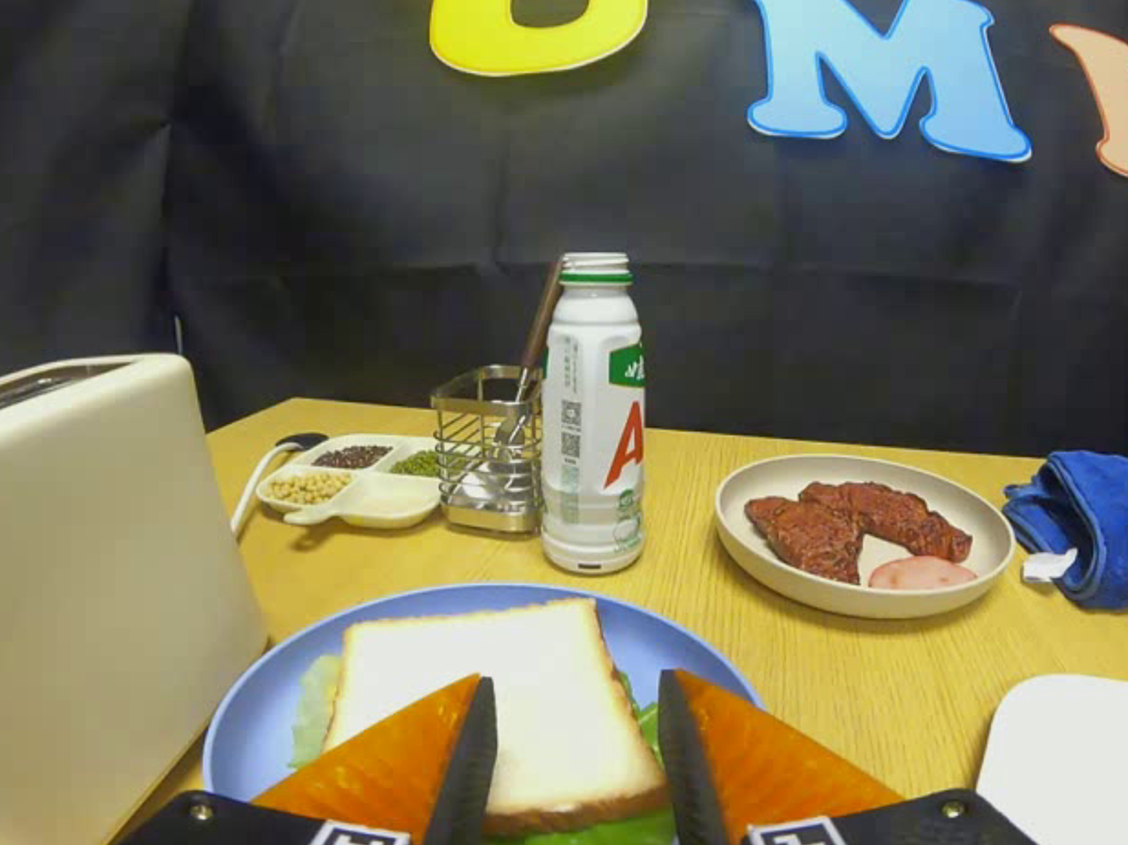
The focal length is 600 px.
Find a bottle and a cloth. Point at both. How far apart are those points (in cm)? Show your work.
Bottle: pixel (596, 379), depth ~ 32.3 cm
Cloth: pixel (1075, 502), depth ~ 30.2 cm
Offset in the image plane ~ 33.6 cm
Depth offset = 32.3 - 30.2 = 2.1 cm
Distance = sqrt(offset in the image plane**2 + depth offset**2) = sqrt(33.6**2 + 2.1**2) = 33.7 cm
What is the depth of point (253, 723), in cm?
18.8
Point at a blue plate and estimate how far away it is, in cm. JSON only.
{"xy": [247, 745], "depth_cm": 17.7}
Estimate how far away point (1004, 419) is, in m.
0.603
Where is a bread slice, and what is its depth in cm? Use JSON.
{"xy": [580, 776], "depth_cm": 12.8}
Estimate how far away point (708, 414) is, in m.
0.682
